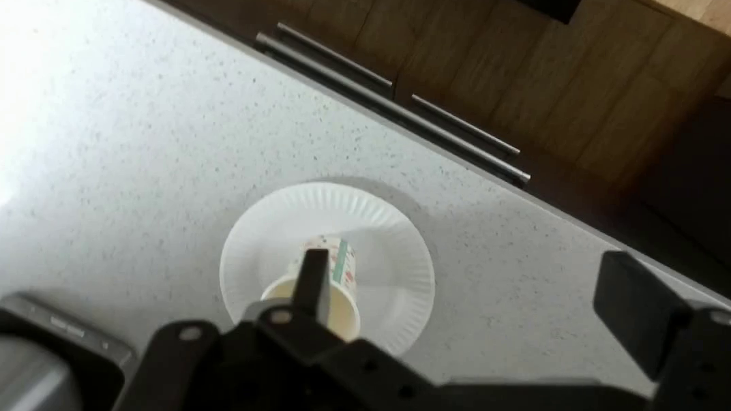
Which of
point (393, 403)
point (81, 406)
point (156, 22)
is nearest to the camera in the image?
point (393, 403)

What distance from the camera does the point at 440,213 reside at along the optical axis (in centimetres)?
47.0

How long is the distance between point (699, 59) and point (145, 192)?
4.230 feet

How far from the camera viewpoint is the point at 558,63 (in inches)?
48.81

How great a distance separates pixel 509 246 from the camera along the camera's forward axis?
0.480 metres

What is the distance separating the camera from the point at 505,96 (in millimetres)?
1276

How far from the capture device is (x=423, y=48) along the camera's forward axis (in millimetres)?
1252

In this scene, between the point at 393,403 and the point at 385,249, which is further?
the point at 385,249

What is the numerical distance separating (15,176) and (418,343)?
430 mm

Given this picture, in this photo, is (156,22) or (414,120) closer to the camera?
(156,22)

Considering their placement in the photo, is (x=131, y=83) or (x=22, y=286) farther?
(x=22, y=286)

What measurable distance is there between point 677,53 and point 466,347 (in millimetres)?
1064

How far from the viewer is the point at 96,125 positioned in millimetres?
448

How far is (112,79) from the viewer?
1.408ft

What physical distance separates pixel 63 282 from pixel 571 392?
566 mm

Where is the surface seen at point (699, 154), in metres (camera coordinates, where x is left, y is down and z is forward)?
(-0.753, -0.115, 1.125)

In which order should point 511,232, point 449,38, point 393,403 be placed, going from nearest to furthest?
point 393,403
point 511,232
point 449,38

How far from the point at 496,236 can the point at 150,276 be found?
354 mm

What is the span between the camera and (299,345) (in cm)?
10.4

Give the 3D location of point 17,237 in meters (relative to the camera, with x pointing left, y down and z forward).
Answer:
(0.351, 0.033, 0.507)

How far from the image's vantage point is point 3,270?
52.6cm

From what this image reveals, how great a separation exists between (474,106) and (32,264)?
1.041 m

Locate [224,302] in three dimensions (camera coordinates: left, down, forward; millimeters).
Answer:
(148, 102, 527)
